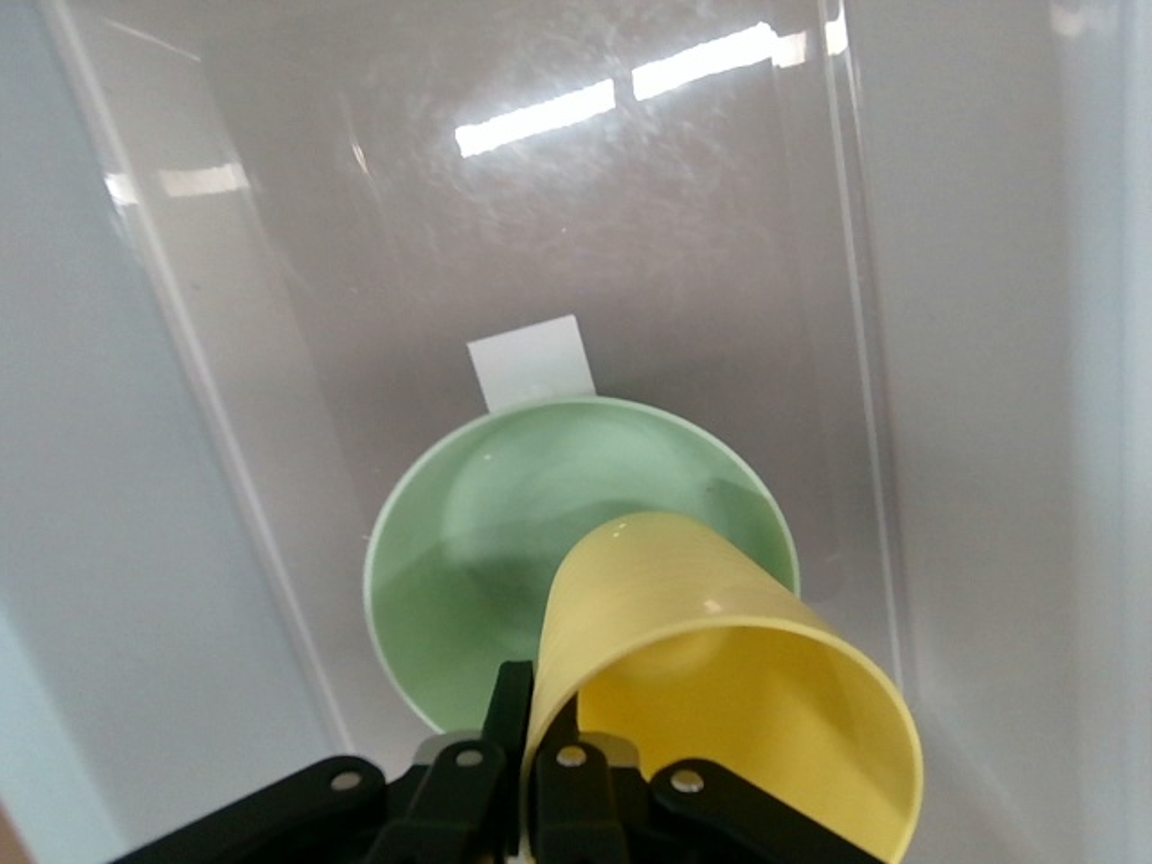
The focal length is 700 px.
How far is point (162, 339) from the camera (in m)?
0.217
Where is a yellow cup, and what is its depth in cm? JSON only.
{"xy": [690, 657], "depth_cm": 20.4}
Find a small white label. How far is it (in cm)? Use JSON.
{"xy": [537, 360], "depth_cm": 22.0}
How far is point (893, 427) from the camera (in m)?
0.227
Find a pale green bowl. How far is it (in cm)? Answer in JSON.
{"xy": [481, 521], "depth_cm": 23.1}
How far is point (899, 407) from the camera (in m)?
0.224
